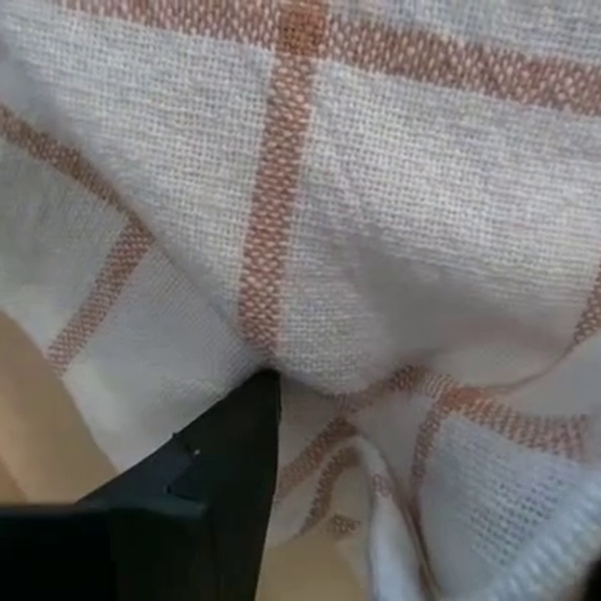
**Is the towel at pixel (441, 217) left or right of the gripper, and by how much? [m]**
0.013 meters right.

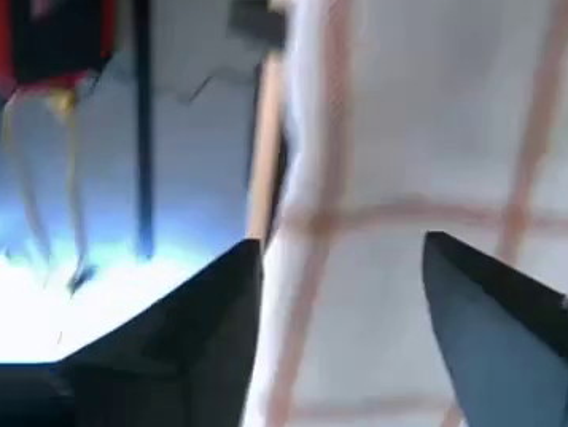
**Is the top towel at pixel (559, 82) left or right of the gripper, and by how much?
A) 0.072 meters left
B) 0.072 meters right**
B)

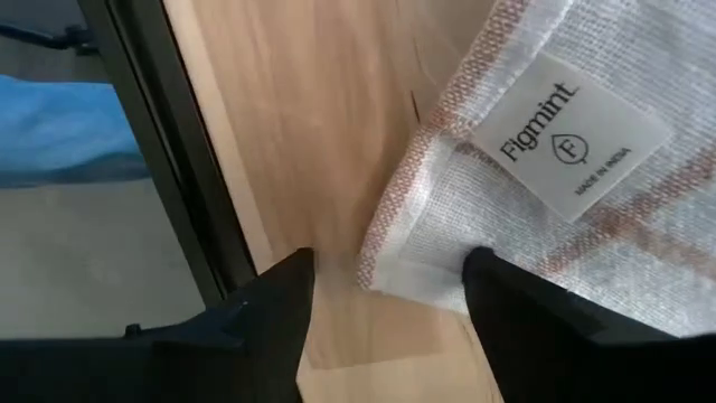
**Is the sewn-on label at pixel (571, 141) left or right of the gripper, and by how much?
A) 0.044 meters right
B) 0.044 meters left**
A)

